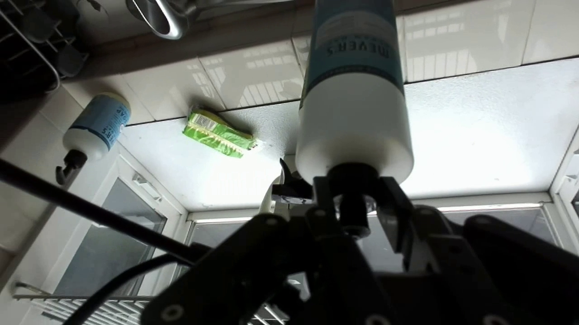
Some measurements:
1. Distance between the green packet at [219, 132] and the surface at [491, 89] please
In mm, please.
~448 mm
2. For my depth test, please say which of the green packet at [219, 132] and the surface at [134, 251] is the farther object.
the surface at [134, 251]
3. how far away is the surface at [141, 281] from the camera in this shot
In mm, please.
~733 mm
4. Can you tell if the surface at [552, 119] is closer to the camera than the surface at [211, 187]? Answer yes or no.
yes
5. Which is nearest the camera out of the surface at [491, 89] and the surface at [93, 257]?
the surface at [491, 89]
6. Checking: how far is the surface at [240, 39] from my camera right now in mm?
~508 mm
